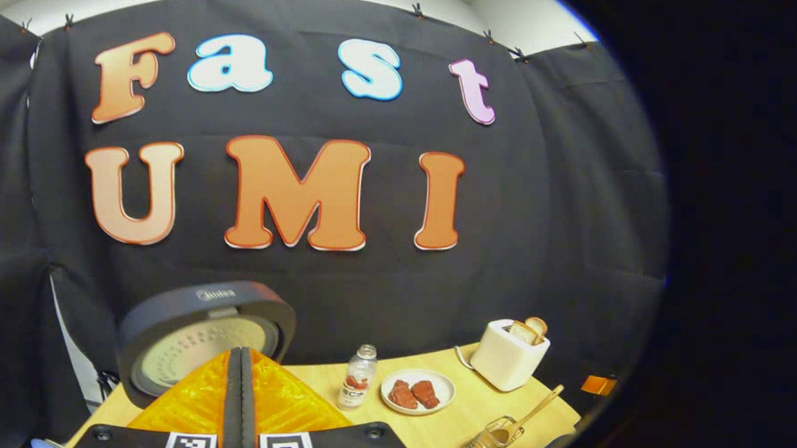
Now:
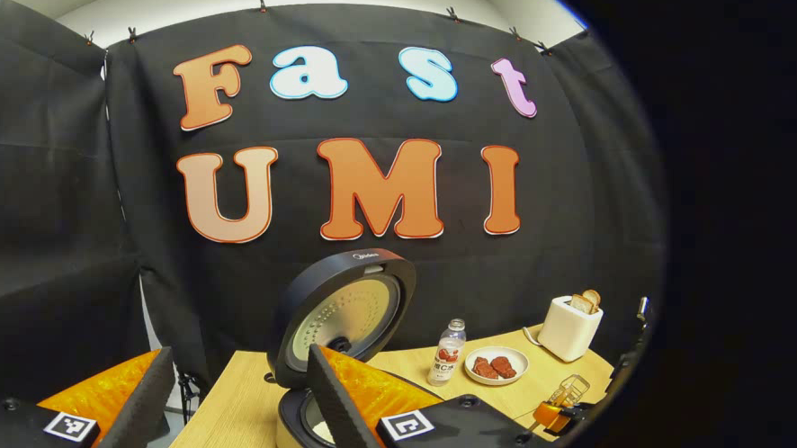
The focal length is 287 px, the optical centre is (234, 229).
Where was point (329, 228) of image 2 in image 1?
[234, 234]
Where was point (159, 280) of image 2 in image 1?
[70, 276]
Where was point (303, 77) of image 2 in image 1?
[225, 68]
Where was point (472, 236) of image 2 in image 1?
[399, 250]
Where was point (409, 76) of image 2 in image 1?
[346, 70]
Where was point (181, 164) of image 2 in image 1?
[89, 158]
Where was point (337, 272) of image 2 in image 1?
[164, 309]
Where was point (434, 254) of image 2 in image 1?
[351, 267]
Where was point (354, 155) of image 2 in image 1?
[268, 155]
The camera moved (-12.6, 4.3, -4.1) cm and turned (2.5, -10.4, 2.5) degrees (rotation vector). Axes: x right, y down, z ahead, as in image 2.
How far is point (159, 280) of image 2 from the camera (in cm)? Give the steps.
Match in image 1: (70, 276)
Lens distortion: too large to triangulate
Depth by eye ≈ 95.3 cm
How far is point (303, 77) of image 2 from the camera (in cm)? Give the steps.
Match in image 1: (225, 68)
Lens distortion: too large to triangulate
Depth by eye ≈ 71.0 cm
